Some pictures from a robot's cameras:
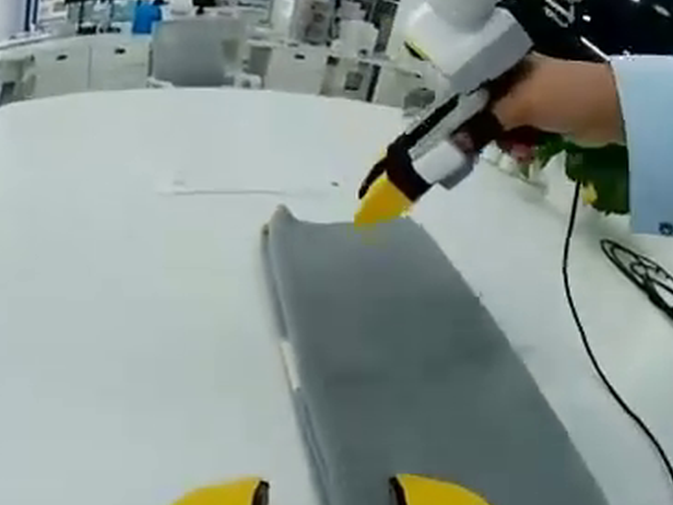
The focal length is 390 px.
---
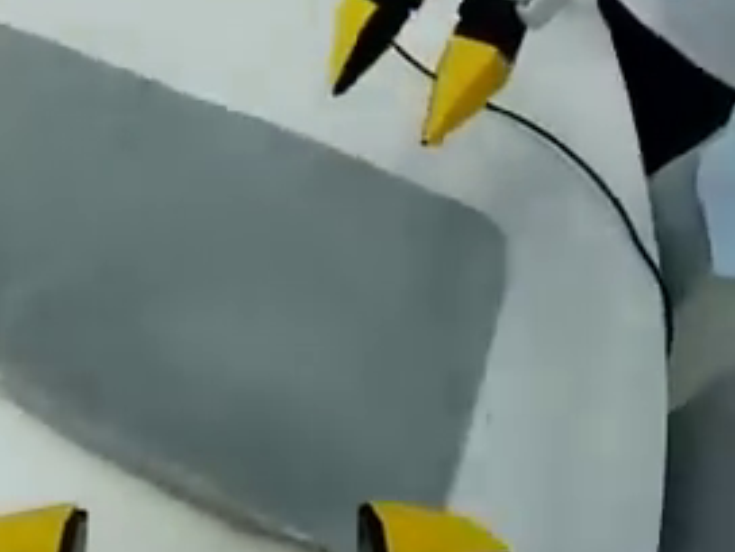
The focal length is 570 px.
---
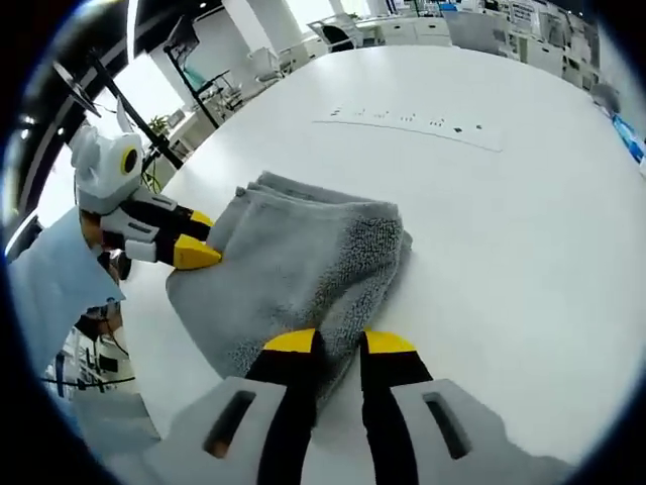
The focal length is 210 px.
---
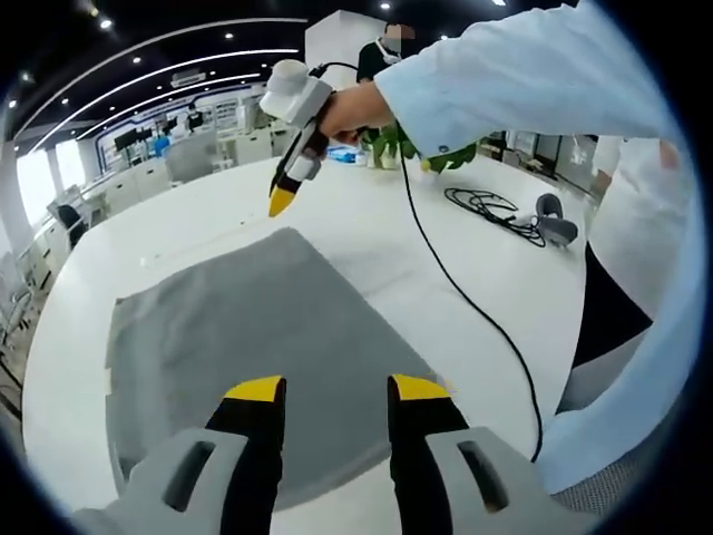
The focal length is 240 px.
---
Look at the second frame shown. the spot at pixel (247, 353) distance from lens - 21.0 cm
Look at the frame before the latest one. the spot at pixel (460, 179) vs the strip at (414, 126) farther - the strip at (414, 126)
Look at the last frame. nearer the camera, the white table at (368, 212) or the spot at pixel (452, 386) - the spot at pixel (452, 386)
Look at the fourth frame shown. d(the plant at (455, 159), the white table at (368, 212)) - 31.2 cm
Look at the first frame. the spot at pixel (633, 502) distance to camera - 19.1 cm
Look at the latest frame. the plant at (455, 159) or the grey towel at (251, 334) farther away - the plant
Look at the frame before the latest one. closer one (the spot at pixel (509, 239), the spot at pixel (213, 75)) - the spot at pixel (509, 239)
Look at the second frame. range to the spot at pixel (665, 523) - 25.1 cm
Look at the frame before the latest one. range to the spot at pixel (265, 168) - 29.6 cm
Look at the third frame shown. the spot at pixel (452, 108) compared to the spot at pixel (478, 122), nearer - the spot at pixel (478, 122)
